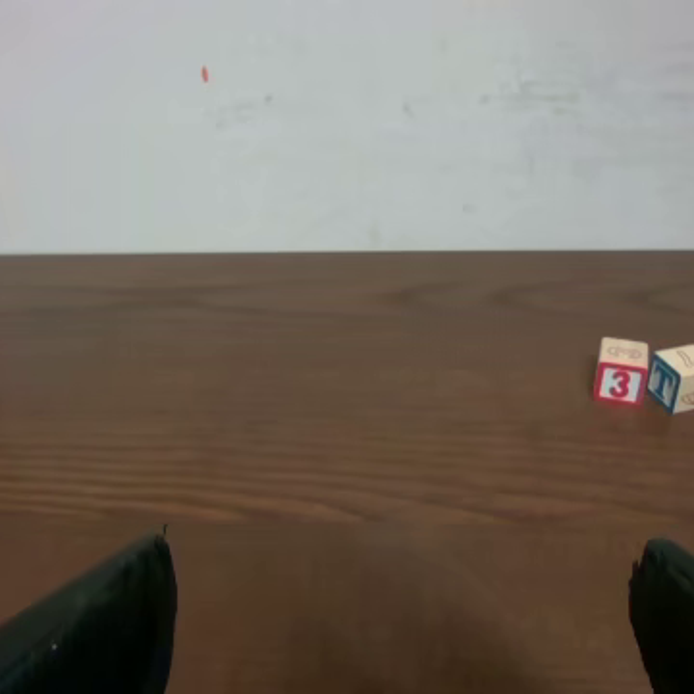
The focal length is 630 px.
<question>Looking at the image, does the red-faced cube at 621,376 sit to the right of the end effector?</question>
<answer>yes</answer>
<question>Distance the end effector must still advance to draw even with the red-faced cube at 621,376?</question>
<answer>approximately 273 millimeters</answer>
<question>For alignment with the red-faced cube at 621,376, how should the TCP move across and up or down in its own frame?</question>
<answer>right: 135 millimeters, down: 116 millimeters</answer>
